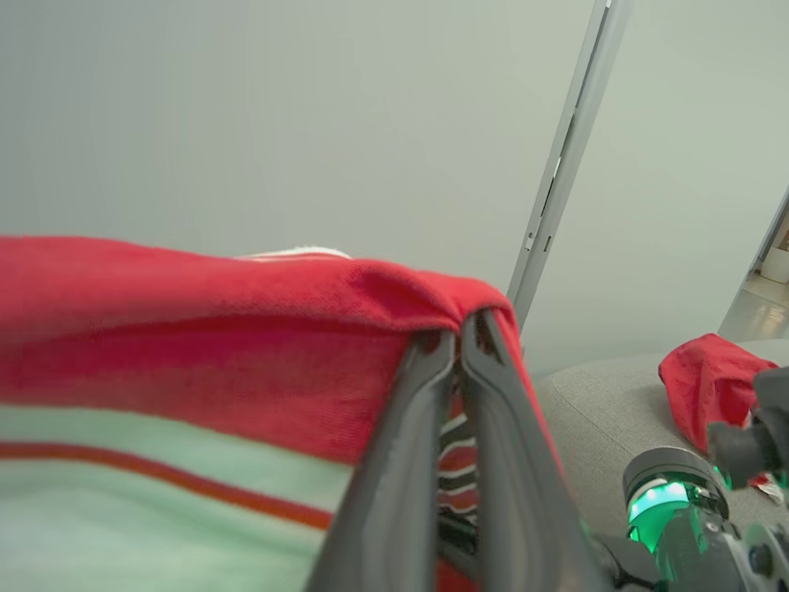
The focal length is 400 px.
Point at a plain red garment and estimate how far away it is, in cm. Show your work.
Location: (707, 395)
Edges: (681, 430), (731, 343)
Size in pixels = √((731 - 681)² + (430 - 343)²) = 100 px
Physical size ≈ 12.9 cm
Depth = focal length · physical size / size in pixels = 400 · 12.9 / 100 = 51.6 cm
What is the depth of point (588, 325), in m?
1.023
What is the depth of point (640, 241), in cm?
97.8
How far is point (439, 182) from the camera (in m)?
0.662
